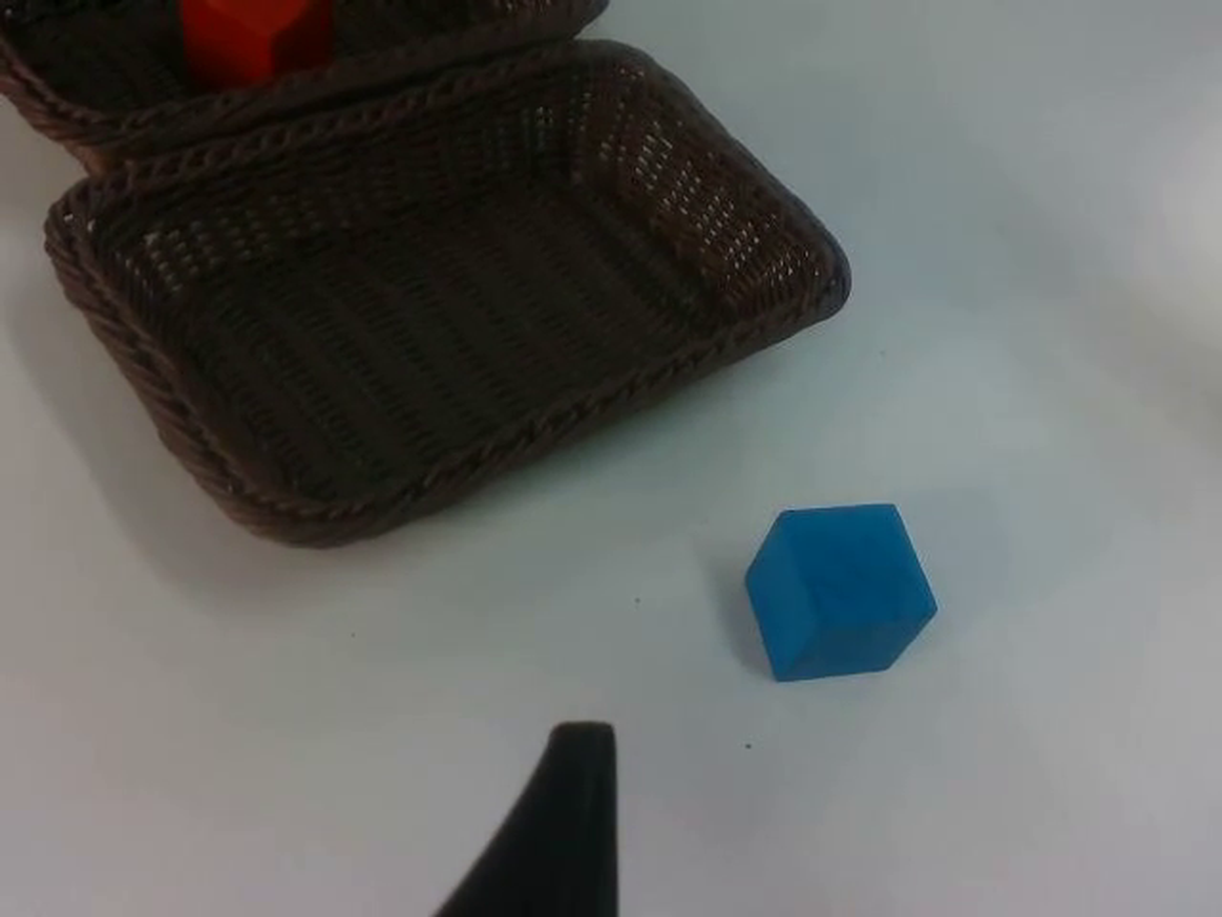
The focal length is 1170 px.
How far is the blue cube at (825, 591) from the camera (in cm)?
45.9
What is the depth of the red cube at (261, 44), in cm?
52.5
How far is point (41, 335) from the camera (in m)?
0.487
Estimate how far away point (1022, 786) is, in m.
0.453
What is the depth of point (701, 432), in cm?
52.6
